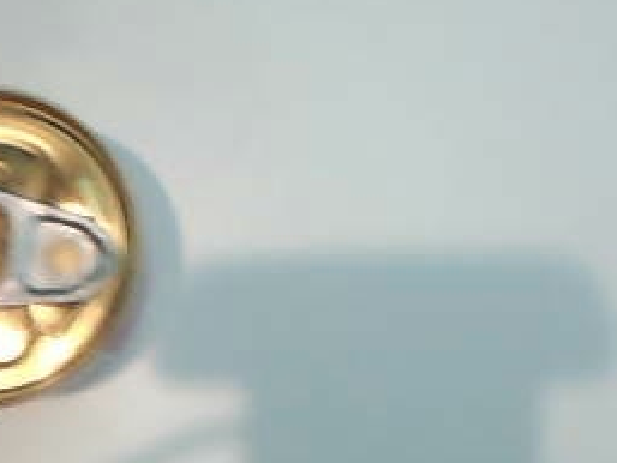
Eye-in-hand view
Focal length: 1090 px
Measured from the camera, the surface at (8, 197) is 0.182 m away.
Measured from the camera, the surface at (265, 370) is 0.217 m away.
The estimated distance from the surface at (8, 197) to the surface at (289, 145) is 0.066 m.
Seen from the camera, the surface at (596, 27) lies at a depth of 0.237 m.
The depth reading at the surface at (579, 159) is 0.231 m.
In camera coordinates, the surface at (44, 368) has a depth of 0.177 m.
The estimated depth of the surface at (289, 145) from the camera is 0.227 m.
